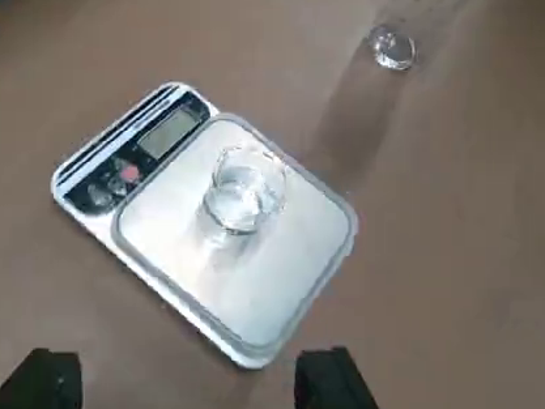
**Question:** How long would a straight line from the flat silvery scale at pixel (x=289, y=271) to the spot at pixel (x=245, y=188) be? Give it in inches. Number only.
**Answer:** 2.8

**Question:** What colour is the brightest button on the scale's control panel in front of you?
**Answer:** The brightest button is red.

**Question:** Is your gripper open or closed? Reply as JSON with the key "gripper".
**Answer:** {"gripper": "open"}

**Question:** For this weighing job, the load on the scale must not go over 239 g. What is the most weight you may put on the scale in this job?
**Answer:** The load on the scale must not go over 239 g.

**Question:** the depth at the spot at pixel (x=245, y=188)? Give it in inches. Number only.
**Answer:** 15.1

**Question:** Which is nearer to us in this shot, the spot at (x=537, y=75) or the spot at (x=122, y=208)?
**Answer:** spot at (x=122, y=208)

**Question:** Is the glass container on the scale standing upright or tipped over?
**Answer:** The glass container on the scale is standing upright.

